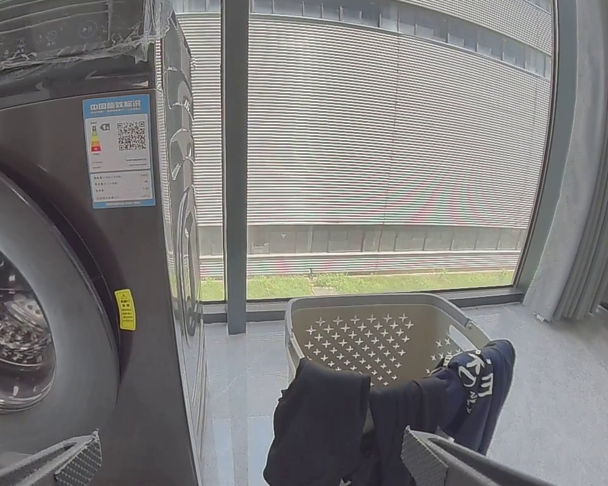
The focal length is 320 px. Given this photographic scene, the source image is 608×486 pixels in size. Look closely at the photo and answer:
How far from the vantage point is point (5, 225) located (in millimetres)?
237

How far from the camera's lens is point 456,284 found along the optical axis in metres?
1.524

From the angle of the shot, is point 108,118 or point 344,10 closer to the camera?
point 108,118

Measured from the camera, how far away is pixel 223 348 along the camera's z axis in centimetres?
101.9

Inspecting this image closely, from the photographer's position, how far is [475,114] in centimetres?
125.9

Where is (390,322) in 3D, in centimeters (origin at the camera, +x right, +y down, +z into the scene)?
(20.2, 17.8, 73.1)

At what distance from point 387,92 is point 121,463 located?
52.12 inches

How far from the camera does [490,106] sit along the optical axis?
4.155 ft

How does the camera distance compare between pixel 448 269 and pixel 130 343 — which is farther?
pixel 448 269

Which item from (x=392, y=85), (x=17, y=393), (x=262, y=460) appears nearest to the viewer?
(x=17, y=393)

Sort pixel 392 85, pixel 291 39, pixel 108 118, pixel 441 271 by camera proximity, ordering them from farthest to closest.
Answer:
pixel 441 271 → pixel 392 85 → pixel 291 39 → pixel 108 118

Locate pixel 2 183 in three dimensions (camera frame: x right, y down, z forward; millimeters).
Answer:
(-272, -64, 217)

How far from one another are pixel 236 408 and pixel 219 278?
20.46 inches

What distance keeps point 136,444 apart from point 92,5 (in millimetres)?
577

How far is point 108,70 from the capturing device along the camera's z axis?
0.807ft

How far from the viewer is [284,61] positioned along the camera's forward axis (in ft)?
3.330

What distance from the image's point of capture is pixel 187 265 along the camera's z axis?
46.8 centimetres

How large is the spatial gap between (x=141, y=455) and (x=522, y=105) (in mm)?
1823

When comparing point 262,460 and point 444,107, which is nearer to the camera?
point 262,460

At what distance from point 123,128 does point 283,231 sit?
3.116 ft

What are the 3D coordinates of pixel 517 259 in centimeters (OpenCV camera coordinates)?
(113.1, 6.4, 158.7)

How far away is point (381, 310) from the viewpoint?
0.718 metres

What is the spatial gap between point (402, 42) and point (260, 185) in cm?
74.9
